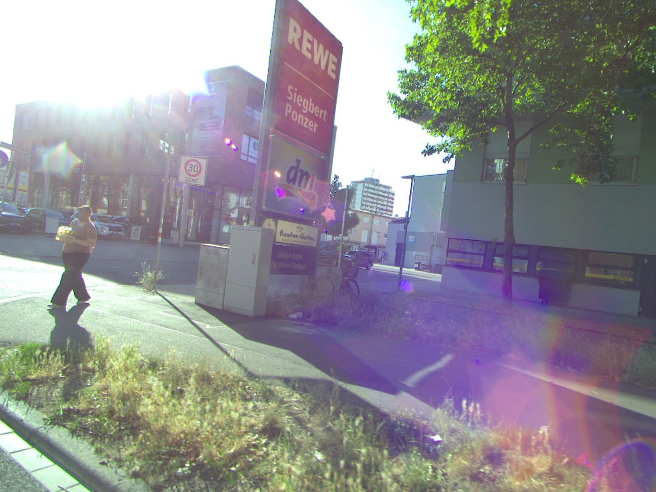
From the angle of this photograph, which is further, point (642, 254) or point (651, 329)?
point (642, 254)

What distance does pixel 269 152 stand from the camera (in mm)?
8119

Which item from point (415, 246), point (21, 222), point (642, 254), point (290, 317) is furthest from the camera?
point (415, 246)

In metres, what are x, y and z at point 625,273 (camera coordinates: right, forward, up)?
(12.05, 15.80, -1.07)

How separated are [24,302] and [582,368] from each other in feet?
28.6

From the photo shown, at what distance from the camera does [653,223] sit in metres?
15.3

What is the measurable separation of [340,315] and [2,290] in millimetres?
6307

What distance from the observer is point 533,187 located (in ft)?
58.8

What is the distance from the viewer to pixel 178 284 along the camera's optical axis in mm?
11455

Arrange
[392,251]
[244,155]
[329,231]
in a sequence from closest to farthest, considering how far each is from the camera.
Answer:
[244,155]
[329,231]
[392,251]

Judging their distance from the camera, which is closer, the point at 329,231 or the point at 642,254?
the point at 642,254

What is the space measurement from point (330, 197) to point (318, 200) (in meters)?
25.4

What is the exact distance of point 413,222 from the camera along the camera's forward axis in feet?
175

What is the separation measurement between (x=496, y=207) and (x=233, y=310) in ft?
49.9

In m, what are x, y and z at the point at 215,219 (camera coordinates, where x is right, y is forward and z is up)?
(-9.81, 36.09, 2.26)

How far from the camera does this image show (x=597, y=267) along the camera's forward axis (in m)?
16.4

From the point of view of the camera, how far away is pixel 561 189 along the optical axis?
680 inches

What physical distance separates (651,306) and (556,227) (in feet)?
14.9

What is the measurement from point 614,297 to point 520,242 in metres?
4.20

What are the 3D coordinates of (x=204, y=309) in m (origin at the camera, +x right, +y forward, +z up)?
(-2.25, 7.47, -1.11)

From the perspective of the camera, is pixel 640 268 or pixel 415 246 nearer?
pixel 640 268

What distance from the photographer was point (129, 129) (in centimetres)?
3608

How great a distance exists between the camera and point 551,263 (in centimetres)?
1735
